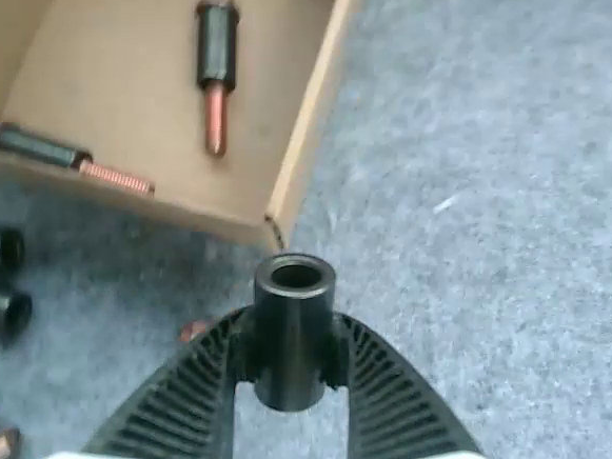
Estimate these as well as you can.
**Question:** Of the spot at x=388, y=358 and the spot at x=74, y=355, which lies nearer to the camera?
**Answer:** The spot at x=388, y=358 is closer to the camera.

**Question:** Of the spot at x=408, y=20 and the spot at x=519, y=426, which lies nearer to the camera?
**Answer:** The spot at x=519, y=426 is closer to the camera.

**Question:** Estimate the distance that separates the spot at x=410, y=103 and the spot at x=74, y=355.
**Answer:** Roughly 185 millimeters in a straight line.

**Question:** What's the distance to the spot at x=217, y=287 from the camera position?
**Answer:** Somewhere near 205 millimeters.

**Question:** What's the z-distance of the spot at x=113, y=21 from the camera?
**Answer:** 234 millimeters or so.

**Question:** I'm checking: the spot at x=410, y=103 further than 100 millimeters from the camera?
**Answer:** Yep

